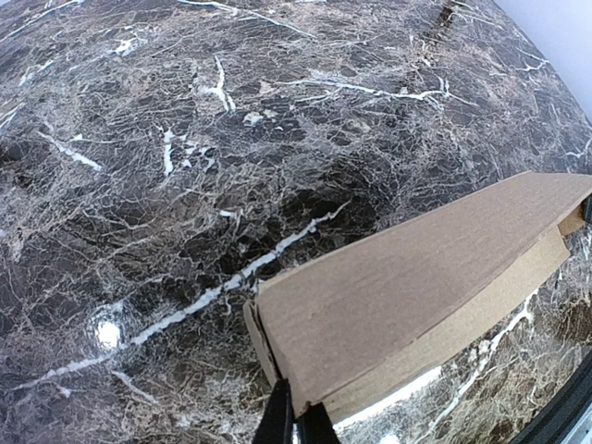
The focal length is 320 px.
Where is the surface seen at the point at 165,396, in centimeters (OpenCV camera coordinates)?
(-7.4, 10.4, 16.3)

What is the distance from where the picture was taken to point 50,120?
21.1 centimetres

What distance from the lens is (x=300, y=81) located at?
0.261m

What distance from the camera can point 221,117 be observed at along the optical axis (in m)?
0.235

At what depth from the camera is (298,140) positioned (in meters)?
0.238

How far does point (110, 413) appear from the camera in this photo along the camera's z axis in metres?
0.151

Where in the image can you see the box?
(407, 288)

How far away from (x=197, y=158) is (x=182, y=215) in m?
0.044

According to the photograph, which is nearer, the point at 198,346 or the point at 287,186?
the point at 198,346

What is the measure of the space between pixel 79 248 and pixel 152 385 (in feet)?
0.336

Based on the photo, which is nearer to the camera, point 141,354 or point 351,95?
point 141,354

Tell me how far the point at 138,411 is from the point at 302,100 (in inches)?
10.25

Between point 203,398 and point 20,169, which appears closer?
point 203,398

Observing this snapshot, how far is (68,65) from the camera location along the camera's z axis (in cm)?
23.4

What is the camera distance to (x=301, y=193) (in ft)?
0.730

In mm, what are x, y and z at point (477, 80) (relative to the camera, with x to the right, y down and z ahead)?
(237, -179, 320)

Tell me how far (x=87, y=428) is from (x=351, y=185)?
25.1cm

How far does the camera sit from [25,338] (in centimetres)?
15.4
